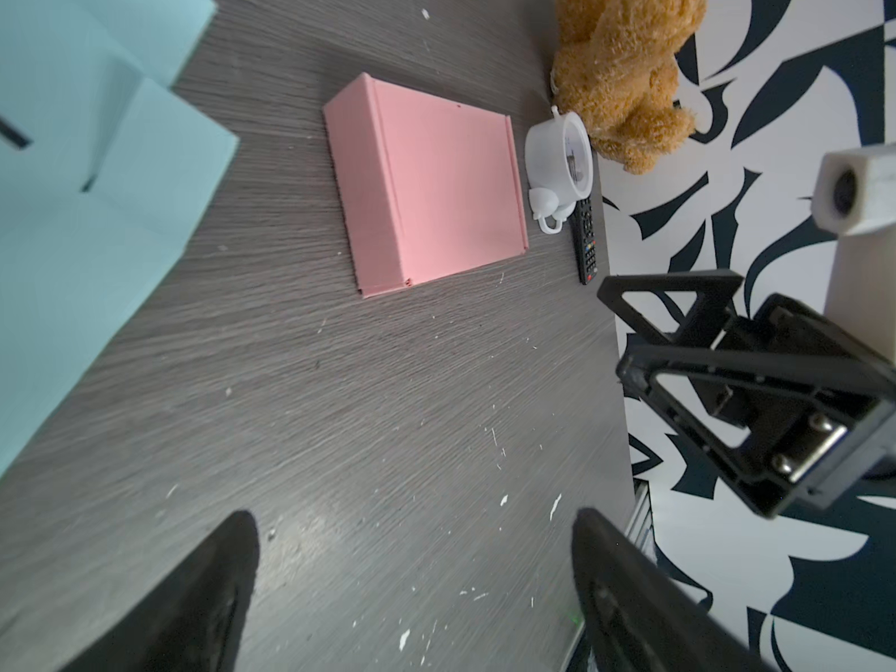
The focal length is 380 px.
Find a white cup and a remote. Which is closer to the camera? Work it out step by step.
White cup: pixel (556, 157), depth ≈ 39.5 cm
Remote: pixel (585, 239), depth ≈ 49.7 cm
Compare the depths: 39.5 < 49.7
Closer to the camera: white cup
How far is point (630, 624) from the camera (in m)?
0.072
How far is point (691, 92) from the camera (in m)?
0.559
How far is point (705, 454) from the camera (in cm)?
15.8
